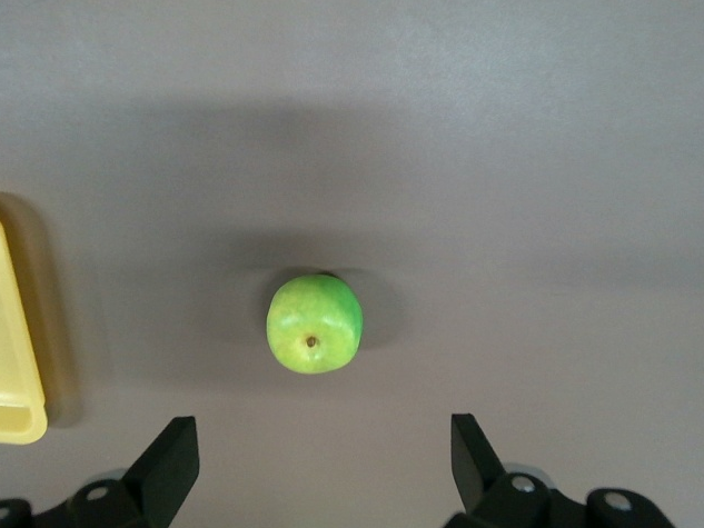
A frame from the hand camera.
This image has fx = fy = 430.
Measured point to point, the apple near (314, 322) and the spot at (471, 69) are 8.8 inches apart.
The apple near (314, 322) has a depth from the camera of 12.9 inches.
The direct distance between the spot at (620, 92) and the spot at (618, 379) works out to 10.1 inches.
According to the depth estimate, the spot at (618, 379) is 15.8 inches from the camera.
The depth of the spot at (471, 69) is 12.5 inches.
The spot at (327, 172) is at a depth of 13.9 inches.
